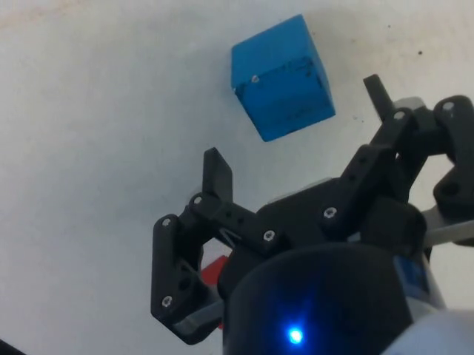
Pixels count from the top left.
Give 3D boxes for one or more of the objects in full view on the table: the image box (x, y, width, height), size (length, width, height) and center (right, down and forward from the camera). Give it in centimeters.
blue cube: [232, 15, 103, 126], [5.0, 4.9, 5.2], [3.0, -6.6, 29.0] cm

